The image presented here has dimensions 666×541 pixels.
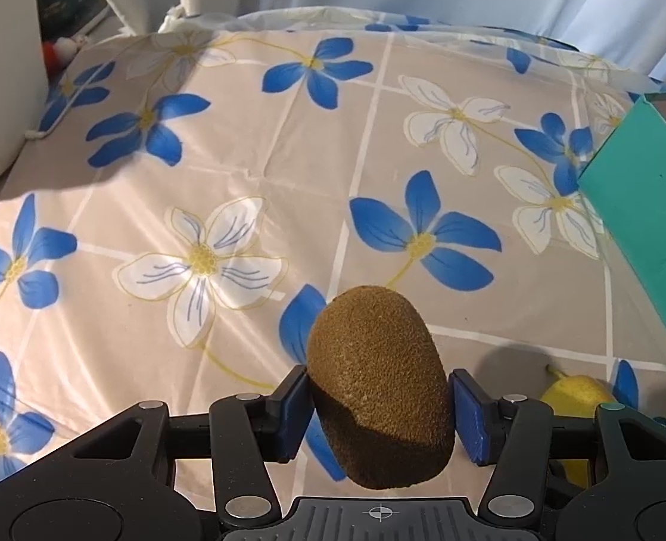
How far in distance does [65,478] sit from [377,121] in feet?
1.109

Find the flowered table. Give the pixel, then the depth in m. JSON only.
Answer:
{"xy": [235, 174], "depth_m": 0.312}

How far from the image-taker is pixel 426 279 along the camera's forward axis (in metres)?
0.285

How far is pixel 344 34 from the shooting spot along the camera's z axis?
0.403 meters

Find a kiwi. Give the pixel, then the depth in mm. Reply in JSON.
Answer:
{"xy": [381, 395], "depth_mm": 121}

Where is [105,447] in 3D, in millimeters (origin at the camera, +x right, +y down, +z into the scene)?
(-49, 37, 80)

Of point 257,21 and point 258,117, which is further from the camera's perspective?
point 257,21

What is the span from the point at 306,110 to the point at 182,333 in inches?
8.01

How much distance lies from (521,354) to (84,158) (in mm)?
355

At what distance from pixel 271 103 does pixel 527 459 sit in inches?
13.39

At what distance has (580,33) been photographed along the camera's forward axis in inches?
18.13

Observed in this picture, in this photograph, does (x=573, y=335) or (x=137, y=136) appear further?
(x=137, y=136)

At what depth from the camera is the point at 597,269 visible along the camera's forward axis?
0.298 meters

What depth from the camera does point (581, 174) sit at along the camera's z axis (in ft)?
1.092

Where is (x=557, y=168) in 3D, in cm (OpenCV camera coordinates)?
(19.3, -8.9, 34.4)

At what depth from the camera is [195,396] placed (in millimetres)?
239

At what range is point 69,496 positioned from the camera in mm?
59

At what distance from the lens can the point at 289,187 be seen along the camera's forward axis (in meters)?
0.310

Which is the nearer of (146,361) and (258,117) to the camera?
(146,361)
